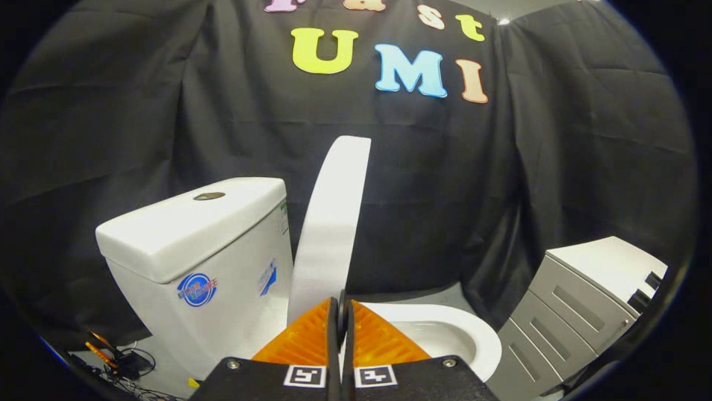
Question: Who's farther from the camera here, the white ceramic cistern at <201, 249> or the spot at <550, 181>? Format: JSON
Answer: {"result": "spot at <550, 181>"}

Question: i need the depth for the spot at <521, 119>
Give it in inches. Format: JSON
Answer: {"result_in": 41.1}

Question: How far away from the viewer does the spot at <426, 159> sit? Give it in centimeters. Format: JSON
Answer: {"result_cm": 109.6}

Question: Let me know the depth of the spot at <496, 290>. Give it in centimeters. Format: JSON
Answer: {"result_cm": 111.4}

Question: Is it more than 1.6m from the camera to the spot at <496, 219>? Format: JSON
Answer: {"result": false}

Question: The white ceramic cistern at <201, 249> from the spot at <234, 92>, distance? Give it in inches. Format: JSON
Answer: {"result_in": 39.4}

